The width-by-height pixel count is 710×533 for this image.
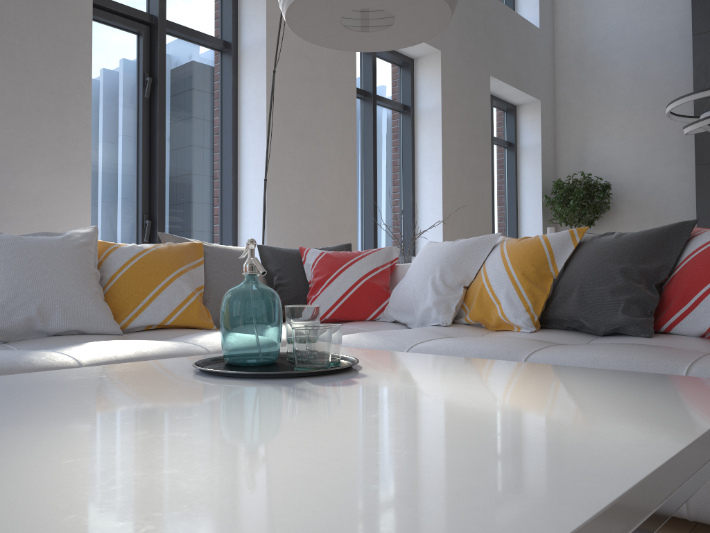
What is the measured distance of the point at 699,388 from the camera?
0.96m

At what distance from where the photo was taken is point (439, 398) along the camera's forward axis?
89 cm

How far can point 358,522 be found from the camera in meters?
0.42

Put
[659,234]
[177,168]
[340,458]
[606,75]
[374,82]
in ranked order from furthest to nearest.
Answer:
1. [606,75]
2. [374,82]
3. [177,168]
4. [659,234]
5. [340,458]

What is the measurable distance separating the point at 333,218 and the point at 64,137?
2183mm

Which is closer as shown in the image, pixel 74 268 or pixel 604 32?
pixel 74 268

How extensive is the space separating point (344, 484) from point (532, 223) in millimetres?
7910

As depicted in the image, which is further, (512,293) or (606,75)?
(606,75)

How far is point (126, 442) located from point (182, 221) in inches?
158

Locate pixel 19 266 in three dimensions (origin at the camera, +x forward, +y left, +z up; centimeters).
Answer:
(217, 118, 0)

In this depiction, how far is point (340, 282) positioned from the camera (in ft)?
9.77

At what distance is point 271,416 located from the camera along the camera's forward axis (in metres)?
0.77

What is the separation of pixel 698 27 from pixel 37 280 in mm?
7372

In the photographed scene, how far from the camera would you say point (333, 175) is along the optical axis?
5.04 metres

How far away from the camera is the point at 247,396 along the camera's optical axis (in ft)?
2.99

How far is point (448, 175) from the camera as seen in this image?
6314mm

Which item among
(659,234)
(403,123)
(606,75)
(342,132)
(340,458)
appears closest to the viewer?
(340,458)

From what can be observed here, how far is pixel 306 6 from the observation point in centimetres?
188

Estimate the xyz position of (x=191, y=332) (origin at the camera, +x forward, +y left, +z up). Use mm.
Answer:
(2362, 627, -254)

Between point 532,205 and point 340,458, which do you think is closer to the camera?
point 340,458

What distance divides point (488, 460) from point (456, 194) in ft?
19.7

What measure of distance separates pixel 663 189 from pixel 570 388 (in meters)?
7.34

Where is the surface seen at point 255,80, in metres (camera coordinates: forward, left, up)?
(4.61, 0.75, 1.40)
